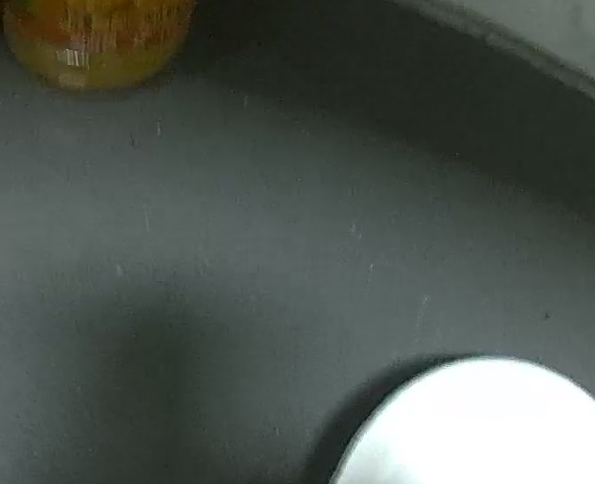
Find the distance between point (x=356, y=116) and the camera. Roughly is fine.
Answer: Approximately 32 cm
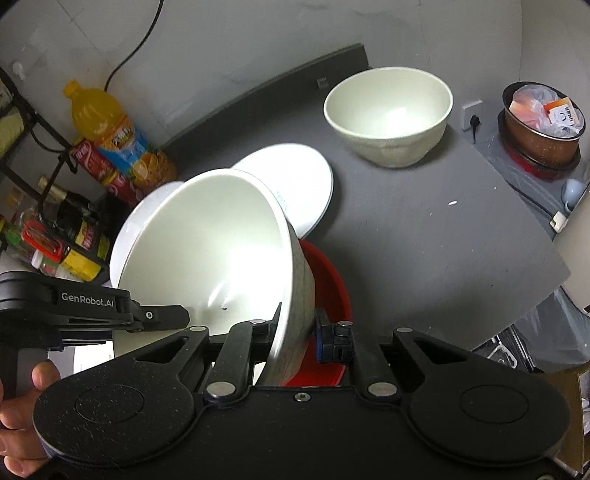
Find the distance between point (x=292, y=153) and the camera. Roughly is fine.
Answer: Approximately 34 cm
